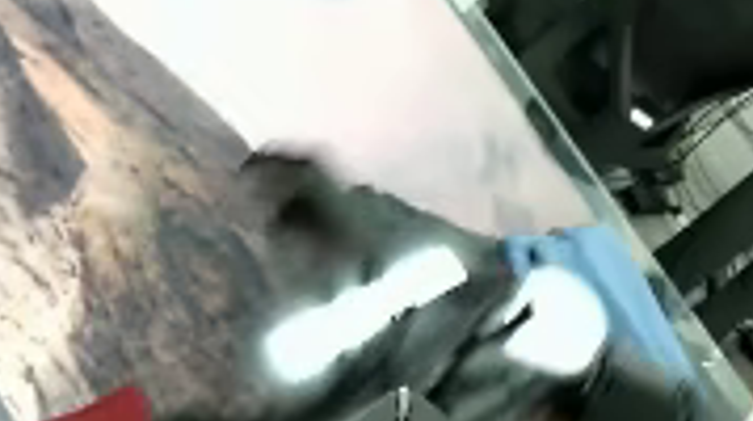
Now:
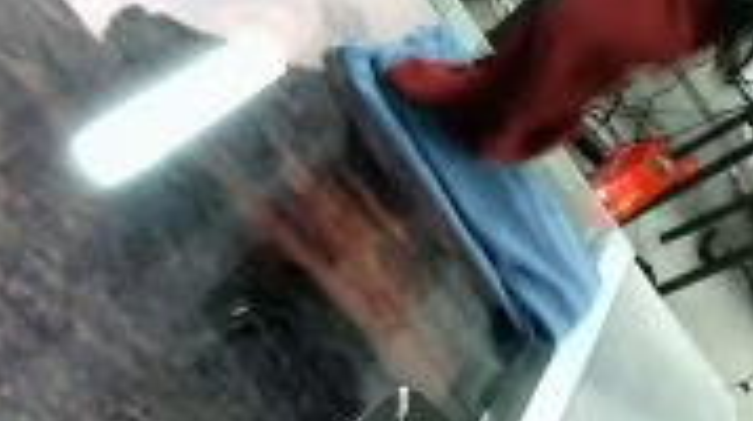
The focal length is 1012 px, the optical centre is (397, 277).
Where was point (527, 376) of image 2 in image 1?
out of view
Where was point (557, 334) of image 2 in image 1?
out of view
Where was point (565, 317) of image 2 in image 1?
out of view
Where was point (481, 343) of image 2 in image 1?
out of view
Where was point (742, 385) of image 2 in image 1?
out of view
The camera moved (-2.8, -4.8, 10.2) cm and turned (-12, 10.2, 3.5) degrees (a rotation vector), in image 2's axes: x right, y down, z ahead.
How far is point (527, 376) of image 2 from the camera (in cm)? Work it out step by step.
Same point in image 1: out of view, so can't triangulate
Depth ≈ 93.5 cm
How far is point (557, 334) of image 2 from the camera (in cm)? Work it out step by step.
Same point in image 1: out of view, so can't triangulate
Depth ≈ 94.2 cm
